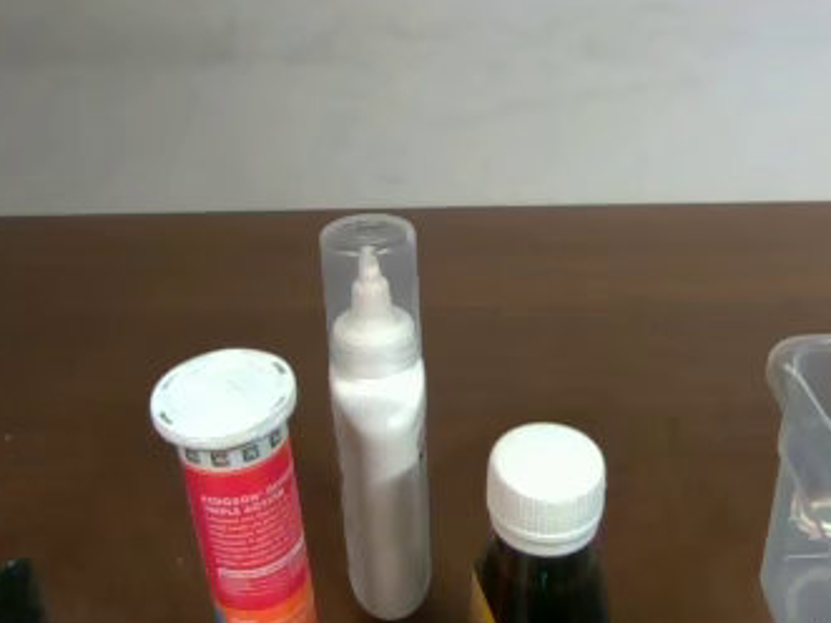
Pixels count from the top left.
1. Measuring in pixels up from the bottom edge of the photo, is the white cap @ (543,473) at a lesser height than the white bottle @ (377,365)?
Yes
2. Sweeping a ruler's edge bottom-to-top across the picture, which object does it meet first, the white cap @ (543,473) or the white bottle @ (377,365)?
The white cap
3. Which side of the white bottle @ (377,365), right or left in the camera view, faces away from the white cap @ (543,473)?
Left
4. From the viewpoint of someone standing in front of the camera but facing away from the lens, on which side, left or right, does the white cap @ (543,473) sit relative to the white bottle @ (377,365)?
Right
